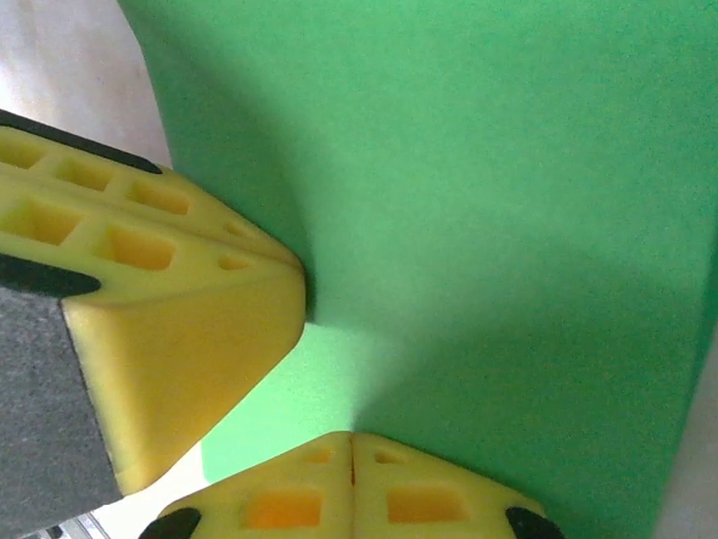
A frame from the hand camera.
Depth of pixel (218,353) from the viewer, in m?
0.070 m.
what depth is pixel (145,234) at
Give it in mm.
70 mm.
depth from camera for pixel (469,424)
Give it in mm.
73 mm.
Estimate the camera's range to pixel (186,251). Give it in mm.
71 mm.
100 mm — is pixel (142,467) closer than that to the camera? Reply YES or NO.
YES.
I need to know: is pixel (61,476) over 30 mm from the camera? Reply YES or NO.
YES.
